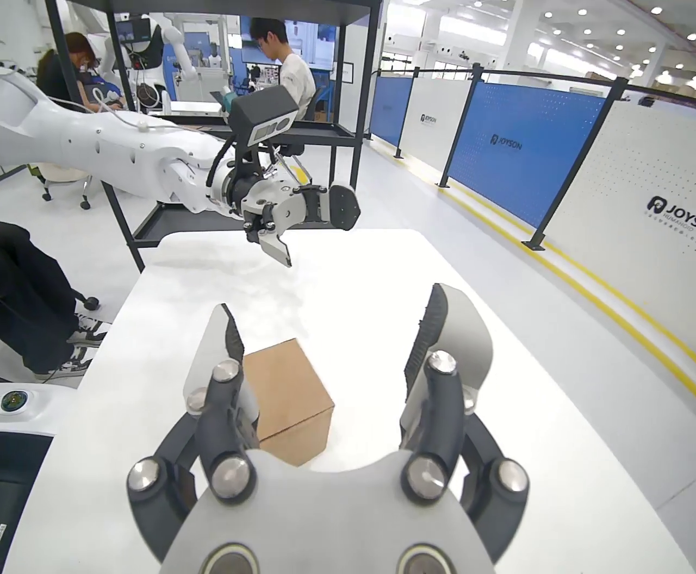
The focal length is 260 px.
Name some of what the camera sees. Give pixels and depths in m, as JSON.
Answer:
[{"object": "black metal rack", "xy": [328, 135], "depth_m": 0.811}, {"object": "carton", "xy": [289, 389], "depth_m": 0.211}]

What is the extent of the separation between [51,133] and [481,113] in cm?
293.1

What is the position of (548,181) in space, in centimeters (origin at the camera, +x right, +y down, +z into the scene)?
(159.3, -76.3, 181.4)

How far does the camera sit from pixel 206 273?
0.455m

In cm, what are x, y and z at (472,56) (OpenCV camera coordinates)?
(214.1, -349.2, 368.9)

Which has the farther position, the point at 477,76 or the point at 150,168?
the point at 477,76

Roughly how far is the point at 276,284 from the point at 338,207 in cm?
18.5

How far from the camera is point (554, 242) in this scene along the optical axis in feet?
6.094

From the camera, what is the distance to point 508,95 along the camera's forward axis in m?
1.988

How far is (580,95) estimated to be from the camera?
1506 mm

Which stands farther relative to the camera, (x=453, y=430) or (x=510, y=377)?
(x=510, y=377)

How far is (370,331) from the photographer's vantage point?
38.2cm

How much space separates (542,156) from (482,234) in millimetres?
710

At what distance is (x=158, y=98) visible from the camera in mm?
1834

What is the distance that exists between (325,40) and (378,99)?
1011 mm

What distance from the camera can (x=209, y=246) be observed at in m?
0.517

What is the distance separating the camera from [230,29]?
301.7cm

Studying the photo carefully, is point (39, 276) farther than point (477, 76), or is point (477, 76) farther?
point (477, 76)
